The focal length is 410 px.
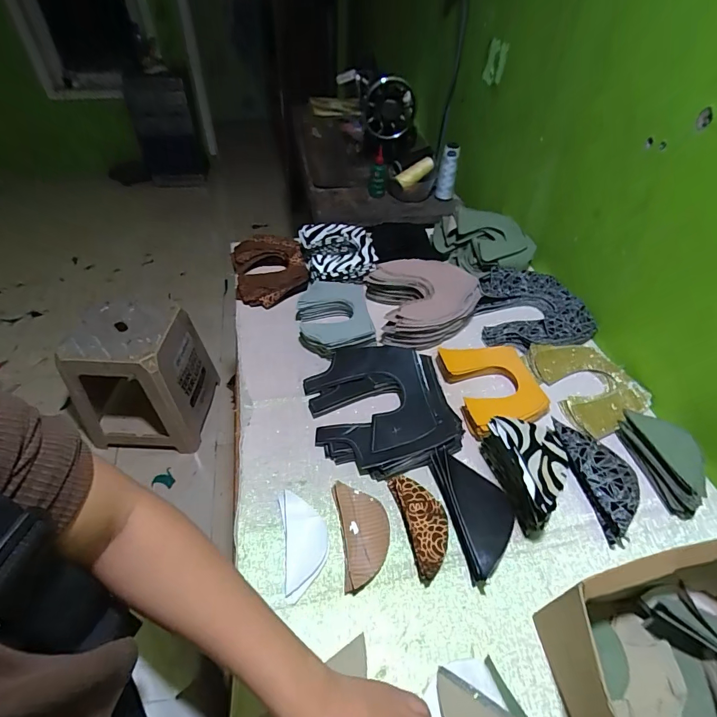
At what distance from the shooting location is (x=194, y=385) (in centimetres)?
130.2

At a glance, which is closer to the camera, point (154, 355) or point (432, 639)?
point (432, 639)

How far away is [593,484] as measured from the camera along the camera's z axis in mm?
498

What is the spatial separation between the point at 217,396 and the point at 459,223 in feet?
3.513

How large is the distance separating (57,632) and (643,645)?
1.623 feet

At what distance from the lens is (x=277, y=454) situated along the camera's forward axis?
1.779ft

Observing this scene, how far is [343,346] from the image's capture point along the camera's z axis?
0.654 m

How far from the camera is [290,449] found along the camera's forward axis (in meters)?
0.550

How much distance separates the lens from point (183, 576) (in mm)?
286

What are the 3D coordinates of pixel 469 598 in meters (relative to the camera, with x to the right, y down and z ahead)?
(0.118, 0.255, 0.434)

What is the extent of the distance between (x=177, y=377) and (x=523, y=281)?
3.180 ft

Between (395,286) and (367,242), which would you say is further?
(367,242)

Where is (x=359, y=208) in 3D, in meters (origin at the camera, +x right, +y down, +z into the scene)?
(0.003, -0.377, 1.025)

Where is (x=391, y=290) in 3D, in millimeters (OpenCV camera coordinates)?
(59, -122, 737)

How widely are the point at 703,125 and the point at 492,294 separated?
33.7 cm

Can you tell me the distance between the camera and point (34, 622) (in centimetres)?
24.2

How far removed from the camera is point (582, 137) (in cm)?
69.8

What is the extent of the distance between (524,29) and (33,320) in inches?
80.70

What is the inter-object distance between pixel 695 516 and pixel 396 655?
0.399 metres

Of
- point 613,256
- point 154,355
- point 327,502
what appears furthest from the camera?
point 154,355

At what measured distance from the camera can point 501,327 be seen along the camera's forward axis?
0.687m

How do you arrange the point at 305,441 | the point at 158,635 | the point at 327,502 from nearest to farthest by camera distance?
the point at 158,635 < the point at 327,502 < the point at 305,441

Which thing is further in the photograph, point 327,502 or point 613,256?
point 613,256
